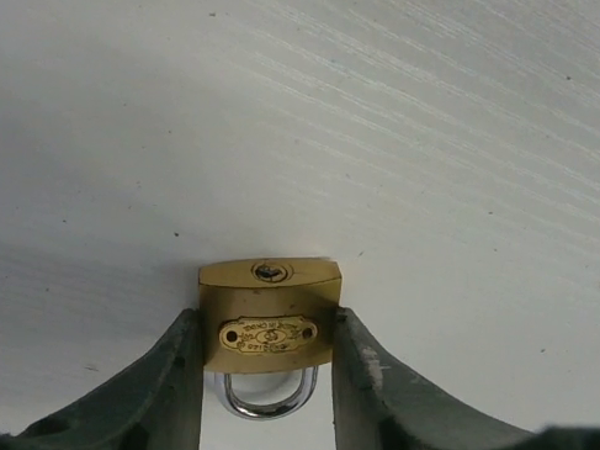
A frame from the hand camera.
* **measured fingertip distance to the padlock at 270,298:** 18 millimeters
